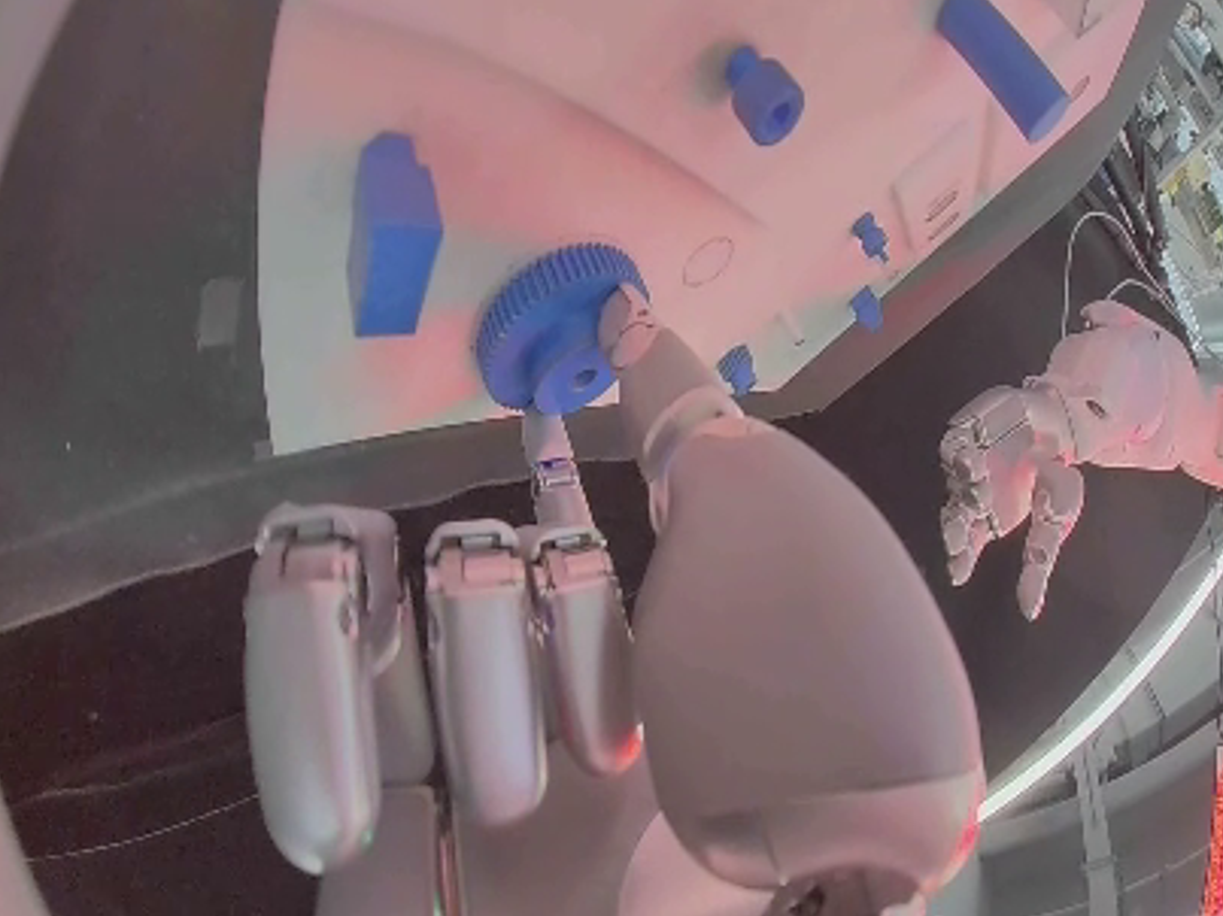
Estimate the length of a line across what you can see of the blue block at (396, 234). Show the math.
True size ≈ 3.2 cm
Opposite edges: (387, 334), (405, 138)
Apparent size = √((405 - 387)² + (334 - 138)²) = 197 px
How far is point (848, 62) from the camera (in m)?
0.086
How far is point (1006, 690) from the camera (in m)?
0.862
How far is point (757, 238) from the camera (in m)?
0.159
